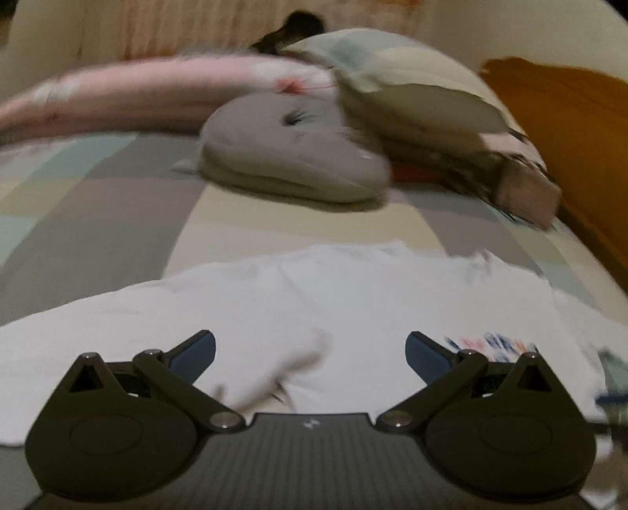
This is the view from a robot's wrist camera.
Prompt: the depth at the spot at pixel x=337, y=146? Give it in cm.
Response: 42.7 cm

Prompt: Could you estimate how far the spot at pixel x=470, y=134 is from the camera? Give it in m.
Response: 0.613 m

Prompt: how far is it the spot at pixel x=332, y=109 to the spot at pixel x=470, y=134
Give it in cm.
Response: 37.6 cm

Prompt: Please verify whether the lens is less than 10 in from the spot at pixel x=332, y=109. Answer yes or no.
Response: no

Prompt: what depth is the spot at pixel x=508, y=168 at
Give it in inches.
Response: 22.7 in

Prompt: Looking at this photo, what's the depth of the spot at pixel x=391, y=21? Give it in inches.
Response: 63.6 in

